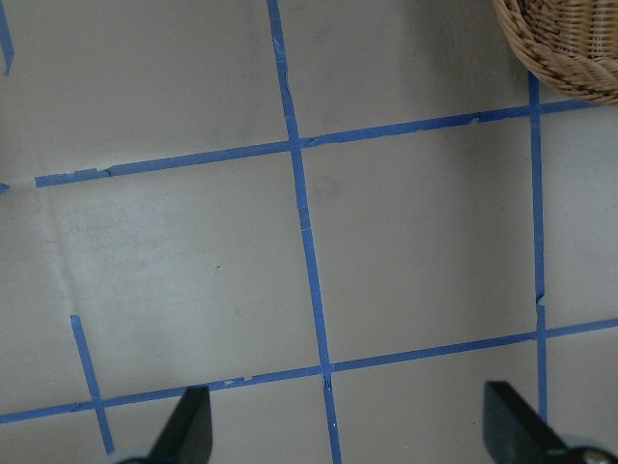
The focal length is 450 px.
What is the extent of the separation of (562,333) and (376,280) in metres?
0.21

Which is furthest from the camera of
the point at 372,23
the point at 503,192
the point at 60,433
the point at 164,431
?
the point at 60,433

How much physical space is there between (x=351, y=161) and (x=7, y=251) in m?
0.35

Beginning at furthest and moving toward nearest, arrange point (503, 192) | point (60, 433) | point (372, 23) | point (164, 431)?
point (60, 433) > point (503, 192) > point (372, 23) > point (164, 431)

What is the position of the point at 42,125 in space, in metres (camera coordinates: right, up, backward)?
(-0.249, 0.099, -0.414)

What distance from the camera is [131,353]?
0.47 meters

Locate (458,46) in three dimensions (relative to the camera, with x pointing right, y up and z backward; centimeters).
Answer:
(13.7, 17.2, -41.7)

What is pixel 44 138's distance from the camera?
417mm

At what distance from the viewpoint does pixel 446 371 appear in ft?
1.60

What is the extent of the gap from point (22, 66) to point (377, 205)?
1.151 ft

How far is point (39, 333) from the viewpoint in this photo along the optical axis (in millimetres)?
456

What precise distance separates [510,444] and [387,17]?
1.251 feet

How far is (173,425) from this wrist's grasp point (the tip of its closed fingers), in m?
0.06

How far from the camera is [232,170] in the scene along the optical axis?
1.413 feet

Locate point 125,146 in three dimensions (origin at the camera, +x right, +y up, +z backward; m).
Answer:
(-0.174, 0.080, -0.421)

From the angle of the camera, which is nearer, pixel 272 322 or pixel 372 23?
pixel 372 23

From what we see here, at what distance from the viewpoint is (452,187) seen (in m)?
0.45

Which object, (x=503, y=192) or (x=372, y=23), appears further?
(x=503, y=192)

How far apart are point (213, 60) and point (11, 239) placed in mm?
262

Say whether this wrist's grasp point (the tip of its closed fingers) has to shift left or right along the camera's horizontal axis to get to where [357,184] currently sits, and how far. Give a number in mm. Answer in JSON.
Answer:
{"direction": "right", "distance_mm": 34}

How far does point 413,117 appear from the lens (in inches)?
16.89

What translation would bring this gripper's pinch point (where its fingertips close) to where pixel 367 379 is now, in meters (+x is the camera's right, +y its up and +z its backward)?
(0.049, -0.101, -0.324)

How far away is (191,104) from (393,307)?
283 millimetres

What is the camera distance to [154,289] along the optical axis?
1.482ft

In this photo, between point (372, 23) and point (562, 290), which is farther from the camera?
point (562, 290)

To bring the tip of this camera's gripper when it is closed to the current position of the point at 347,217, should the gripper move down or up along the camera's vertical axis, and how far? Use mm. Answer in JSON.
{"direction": "up", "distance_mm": 73}

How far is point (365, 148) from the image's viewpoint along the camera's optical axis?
43.3 centimetres
